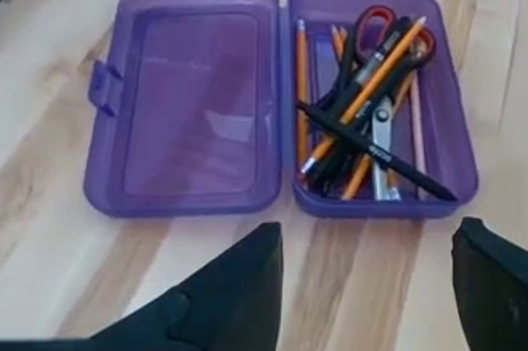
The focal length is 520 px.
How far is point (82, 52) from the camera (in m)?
0.433
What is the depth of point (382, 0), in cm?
47.3
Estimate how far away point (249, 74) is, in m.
0.444
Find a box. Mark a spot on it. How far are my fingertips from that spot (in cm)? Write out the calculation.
Where the fingertips would meet: pixel (372, 246), depth ≈ 11.0 cm
Box: pixel (194, 79), depth ≈ 43.4 cm
Ahead = object depth - fingertip depth = 43.4 - 11.0 = 32.4 cm
Right of the fingertips ≈ -11.8 cm
Down from the fingertips ≈ -8.3 cm
Total distance = √(ahead² + right² + down²) = √(32.4² + (-11.8)² + (-8.3)²) = 35.5 cm
